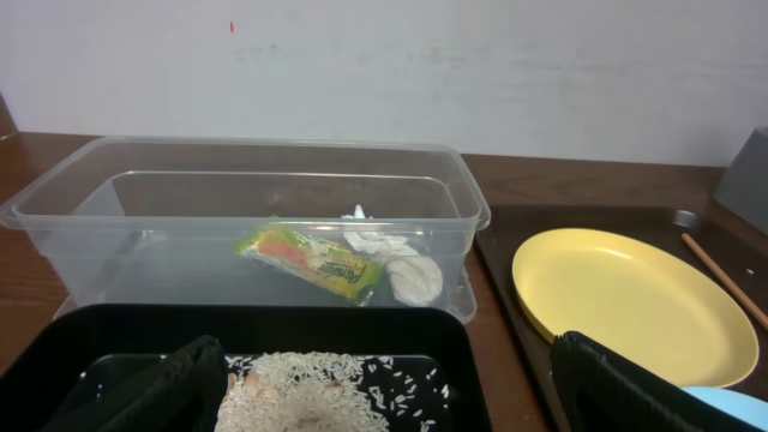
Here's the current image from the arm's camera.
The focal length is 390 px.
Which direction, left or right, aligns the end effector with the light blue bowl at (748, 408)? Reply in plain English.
With respect to the fingers, the light blue bowl at (748, 408) is located on the right.
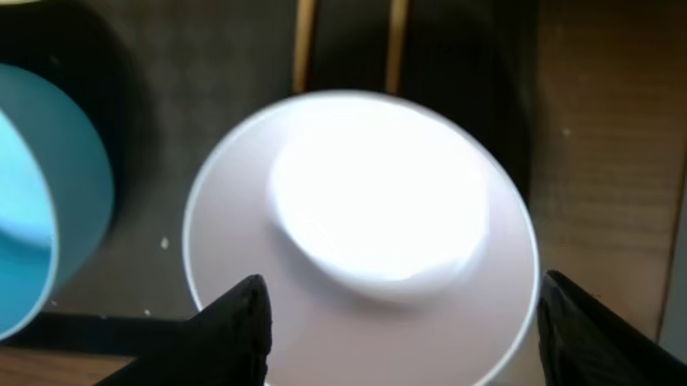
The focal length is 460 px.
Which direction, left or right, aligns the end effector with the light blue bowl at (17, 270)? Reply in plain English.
With respect to the fingers, the light blue bowl at (17, 270) is located on the left.
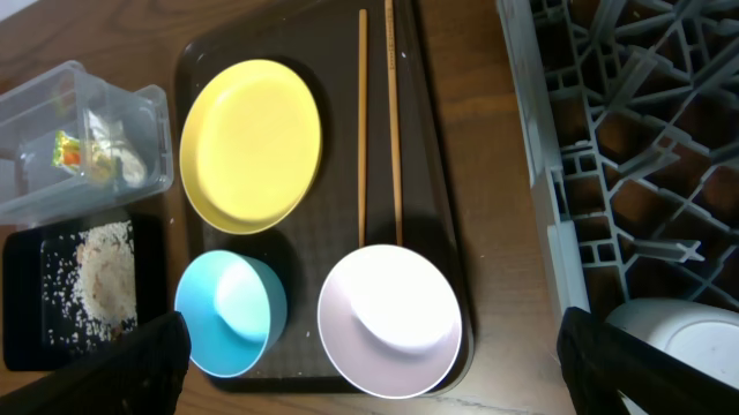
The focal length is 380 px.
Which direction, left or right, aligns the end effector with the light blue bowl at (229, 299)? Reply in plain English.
With respect to the fingers, the light blue bowl at (229, 299) is located on the left.
